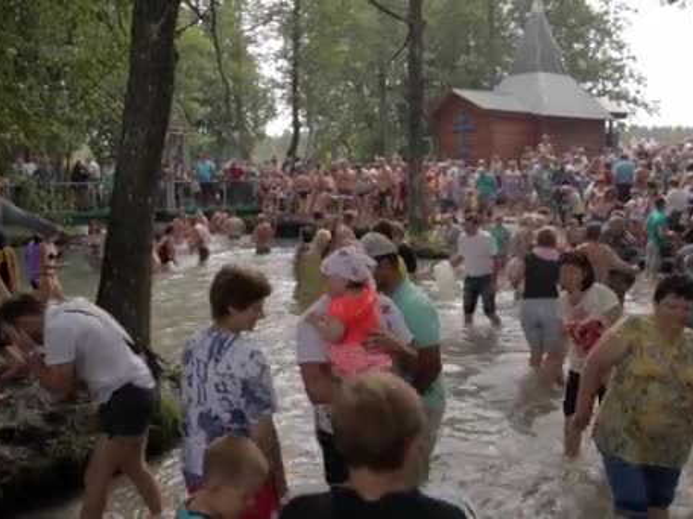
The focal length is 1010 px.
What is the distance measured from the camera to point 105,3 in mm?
13166

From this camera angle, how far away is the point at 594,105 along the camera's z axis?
45616 mm

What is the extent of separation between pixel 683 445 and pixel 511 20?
61.4 m

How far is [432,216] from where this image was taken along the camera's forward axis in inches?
1070

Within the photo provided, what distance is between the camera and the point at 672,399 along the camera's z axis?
496 cm

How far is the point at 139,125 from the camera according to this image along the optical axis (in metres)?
8.95

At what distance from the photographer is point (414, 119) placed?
24.0 m

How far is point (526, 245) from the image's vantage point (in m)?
13.2

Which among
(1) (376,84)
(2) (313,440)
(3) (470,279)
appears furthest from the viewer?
(1) (376,84)

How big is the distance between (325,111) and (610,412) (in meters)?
57.3

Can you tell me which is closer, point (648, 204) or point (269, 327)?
point (269, 327)

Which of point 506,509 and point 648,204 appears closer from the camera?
point 506,509

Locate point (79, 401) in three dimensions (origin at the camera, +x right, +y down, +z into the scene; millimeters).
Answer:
(-2127, 1134, 8099)

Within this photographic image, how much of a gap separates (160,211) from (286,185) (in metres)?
4.02

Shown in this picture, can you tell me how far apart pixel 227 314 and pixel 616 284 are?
6.26 m

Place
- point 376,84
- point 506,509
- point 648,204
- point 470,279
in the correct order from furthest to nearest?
point 376,84 → point 648,204 → point 470,279 → point 506,509

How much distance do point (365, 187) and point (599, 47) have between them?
41887 mm

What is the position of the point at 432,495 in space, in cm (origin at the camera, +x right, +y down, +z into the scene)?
(23, 64, 273)

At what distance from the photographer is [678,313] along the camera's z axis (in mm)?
4956

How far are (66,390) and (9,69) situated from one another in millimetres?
7939

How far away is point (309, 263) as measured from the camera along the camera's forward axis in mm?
8789

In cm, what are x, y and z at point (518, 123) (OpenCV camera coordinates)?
(746, -588, 4324)

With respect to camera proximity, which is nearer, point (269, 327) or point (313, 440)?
point (313, 440)
